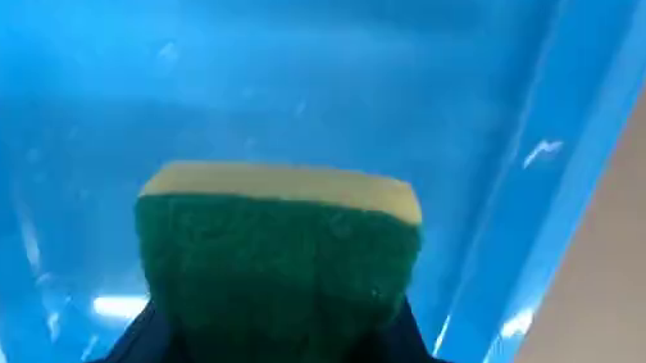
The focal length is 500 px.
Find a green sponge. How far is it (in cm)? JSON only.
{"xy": [273, 264], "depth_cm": 10.8}
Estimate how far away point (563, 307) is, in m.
0.272
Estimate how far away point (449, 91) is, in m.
0.203
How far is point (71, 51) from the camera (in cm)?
19.0
